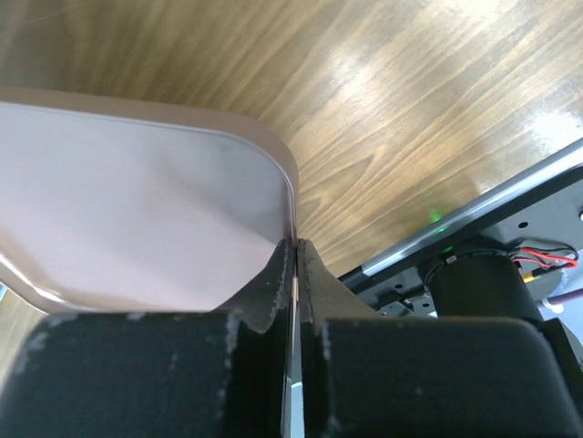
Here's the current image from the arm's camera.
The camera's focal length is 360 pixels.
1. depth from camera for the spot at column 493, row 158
0.212 m from the camera.
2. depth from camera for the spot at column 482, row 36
0.170 m from the camera.
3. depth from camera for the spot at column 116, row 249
0.174 m from the camera.
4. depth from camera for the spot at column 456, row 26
0.168 m from the camera.
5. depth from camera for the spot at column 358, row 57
0.180 m from the camera.
